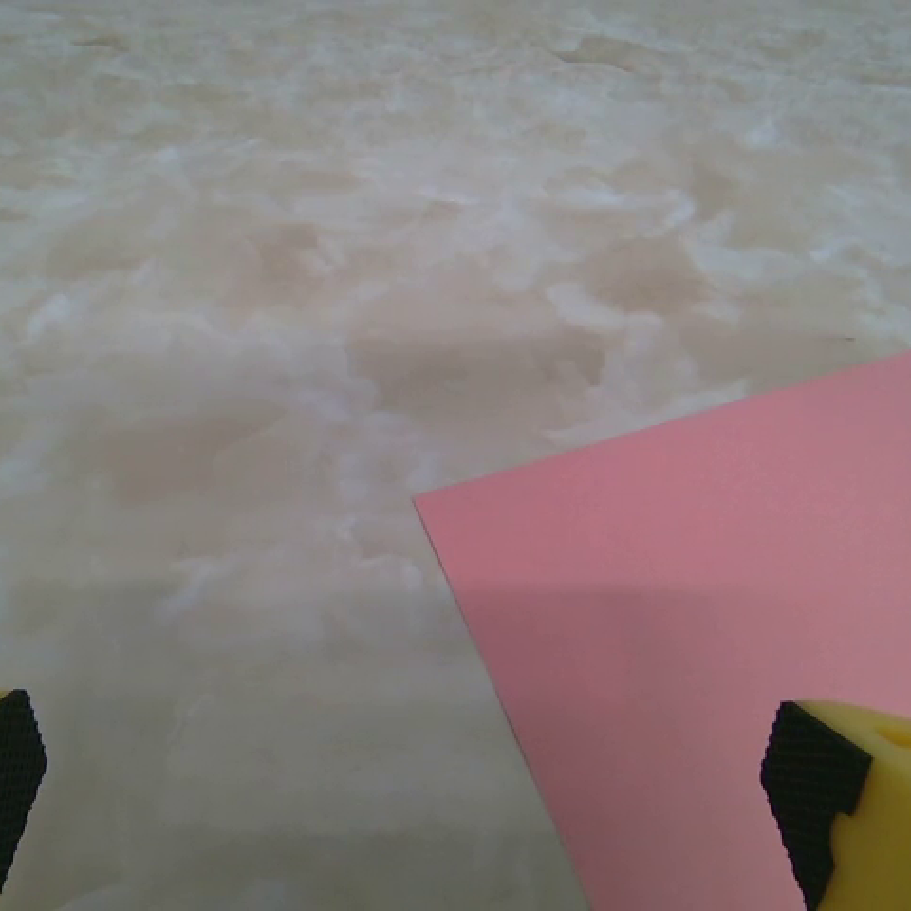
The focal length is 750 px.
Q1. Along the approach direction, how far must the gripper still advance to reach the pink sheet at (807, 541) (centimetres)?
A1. 7.8

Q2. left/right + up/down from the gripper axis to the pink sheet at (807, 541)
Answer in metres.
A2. right: 0.094; down: 0.020

